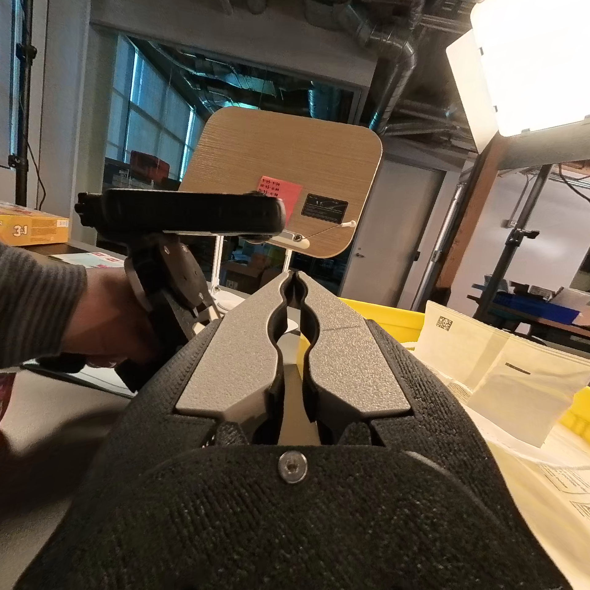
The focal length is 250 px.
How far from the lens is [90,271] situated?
164mm

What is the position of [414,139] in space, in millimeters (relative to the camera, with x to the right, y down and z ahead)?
(1699, -2200, 3513)

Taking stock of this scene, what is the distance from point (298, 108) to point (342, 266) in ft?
8.515

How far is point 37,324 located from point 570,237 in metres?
6.261

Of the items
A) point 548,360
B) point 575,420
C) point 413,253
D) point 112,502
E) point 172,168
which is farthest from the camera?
point 172,168

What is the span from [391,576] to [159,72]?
18.784ft

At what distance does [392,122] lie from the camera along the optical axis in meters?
3.194

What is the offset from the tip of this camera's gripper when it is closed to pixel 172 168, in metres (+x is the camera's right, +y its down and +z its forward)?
(-2.433, -2.506, 4.778)

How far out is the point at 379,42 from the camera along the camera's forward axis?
2.159m

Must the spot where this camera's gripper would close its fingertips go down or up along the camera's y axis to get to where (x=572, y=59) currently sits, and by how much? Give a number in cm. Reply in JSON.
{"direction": "up", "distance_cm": 39.3}

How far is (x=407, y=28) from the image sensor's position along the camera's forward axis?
215.2cm

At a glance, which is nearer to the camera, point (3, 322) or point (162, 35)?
point (3, 322)

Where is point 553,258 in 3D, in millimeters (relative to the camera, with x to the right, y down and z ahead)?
(4382, -613, 4200)

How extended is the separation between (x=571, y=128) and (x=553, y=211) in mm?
5255

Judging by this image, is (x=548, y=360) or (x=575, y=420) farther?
(x=575, y=420)

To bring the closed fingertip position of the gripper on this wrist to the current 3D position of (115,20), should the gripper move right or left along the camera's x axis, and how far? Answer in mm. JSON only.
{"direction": "left", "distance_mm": 1832}

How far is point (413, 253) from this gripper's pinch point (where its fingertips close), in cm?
430.1

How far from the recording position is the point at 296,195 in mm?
422

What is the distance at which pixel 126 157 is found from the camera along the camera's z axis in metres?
3.795

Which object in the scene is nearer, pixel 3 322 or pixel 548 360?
pixel 3 322

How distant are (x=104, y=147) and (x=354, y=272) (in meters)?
3.781

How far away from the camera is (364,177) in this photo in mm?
403

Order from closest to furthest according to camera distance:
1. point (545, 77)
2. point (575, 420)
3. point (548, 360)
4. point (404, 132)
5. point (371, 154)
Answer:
1. point (548, 360)
2. point (575, 420)
3. point (371, 154)
4. point (545, 77)
5. point (404, 132)

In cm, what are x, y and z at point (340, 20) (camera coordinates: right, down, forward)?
(39.6, -241.2, 217.7)

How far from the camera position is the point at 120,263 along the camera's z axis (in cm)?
54.7

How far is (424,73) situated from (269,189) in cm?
348.0

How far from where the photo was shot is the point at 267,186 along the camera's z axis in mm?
435
